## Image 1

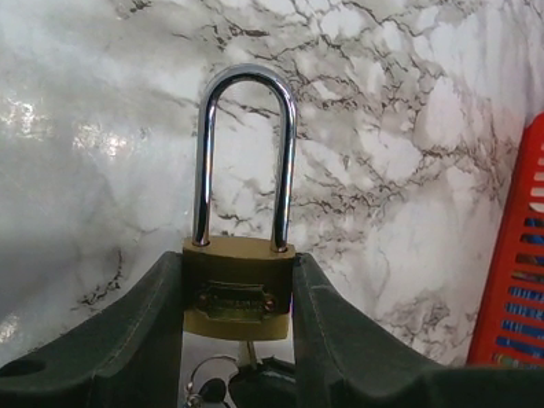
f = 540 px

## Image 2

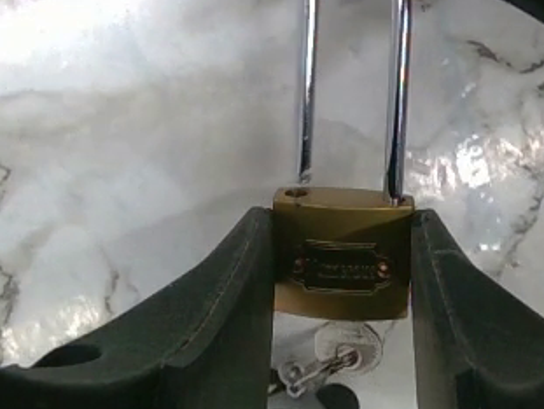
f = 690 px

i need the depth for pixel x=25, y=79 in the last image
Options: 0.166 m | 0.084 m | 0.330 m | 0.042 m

0.166 m

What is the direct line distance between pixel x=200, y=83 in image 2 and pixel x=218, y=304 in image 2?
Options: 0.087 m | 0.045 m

0.087 m

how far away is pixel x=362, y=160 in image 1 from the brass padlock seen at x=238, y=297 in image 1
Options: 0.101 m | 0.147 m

0.147 m

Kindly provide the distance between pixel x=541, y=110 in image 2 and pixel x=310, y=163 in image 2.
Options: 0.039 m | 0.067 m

0.067 m

